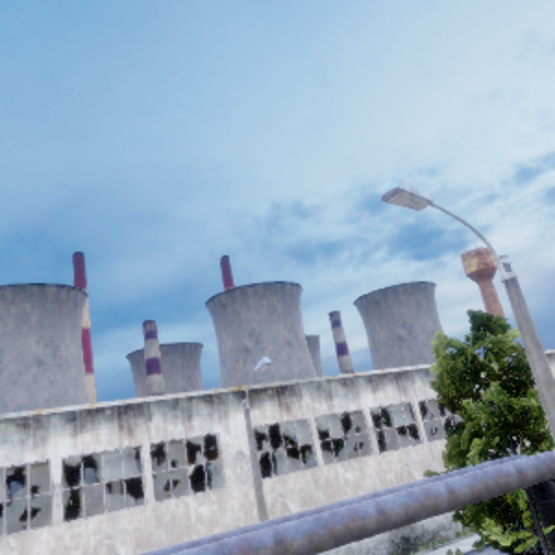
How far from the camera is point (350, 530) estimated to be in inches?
424

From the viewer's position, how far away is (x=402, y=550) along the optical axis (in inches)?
1368

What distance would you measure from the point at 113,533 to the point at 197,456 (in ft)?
45.1

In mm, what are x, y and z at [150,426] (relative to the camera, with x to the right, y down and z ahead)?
(-6137, 7116, 29395)

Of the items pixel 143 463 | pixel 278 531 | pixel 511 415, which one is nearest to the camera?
pixel 278 531

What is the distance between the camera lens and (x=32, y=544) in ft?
83.1

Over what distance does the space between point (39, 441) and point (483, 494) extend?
2031 centimetres

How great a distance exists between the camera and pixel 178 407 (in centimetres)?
3042

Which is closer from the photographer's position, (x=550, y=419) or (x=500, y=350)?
(x=550, y=419)

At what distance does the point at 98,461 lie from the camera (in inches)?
1783

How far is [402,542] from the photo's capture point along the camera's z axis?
34.9 meters

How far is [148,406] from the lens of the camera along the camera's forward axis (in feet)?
97.3

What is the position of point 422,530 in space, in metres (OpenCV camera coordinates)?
(8.32, 14.43, 35.92)

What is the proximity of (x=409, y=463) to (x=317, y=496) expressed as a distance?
23.4ft

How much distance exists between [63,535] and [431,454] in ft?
72.7

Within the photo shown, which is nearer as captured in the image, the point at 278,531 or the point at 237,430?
the point at 278,531

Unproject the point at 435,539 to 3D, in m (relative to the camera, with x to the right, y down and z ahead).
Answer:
(9.13, 15.05, 36.22)

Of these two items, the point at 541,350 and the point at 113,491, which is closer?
the point at 541,350

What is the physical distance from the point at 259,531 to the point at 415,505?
329cm

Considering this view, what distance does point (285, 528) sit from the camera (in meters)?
10.3

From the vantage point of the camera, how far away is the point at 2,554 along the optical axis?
81.0ft

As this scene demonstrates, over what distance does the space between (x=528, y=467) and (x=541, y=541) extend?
8.40ft

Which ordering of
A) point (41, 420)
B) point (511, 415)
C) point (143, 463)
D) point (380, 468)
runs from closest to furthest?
1. point (511, 415)
2. point (41, 420)
3. point (143, 463)
4. point (380, 468)
